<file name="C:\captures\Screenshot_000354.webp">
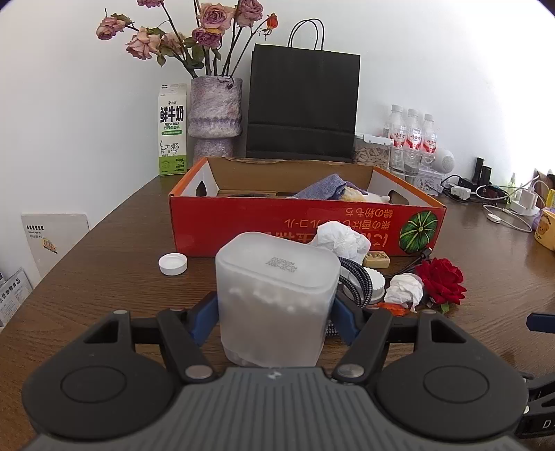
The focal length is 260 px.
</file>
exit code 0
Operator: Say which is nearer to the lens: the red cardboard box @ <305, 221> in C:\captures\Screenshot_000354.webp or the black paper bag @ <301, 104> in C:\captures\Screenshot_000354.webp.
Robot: the red cardboard box
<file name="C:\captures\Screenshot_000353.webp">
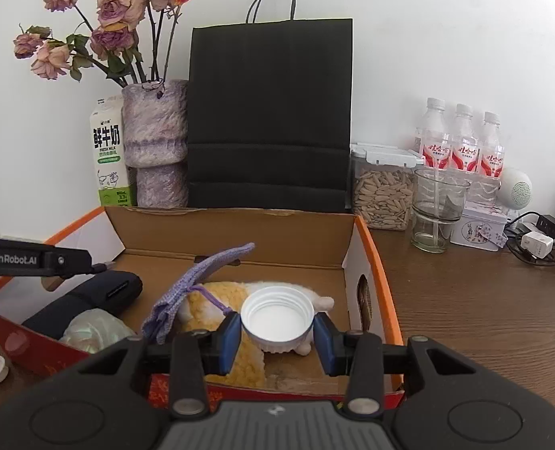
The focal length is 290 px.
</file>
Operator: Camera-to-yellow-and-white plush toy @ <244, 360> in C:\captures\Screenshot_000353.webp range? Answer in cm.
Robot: approx. 16.5 cm
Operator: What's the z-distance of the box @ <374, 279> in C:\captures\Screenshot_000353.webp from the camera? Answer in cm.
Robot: approx. 21.4 cm
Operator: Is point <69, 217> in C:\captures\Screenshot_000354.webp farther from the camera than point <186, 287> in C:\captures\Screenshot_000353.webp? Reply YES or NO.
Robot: YES
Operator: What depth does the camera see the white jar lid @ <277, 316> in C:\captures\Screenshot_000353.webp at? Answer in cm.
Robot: approx. 13.9 cm
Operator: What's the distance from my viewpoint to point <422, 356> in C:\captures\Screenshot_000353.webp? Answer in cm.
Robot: approx. 7.3 cm
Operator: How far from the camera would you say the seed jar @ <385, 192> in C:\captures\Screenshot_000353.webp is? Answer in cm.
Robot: approx. 43.5 cm
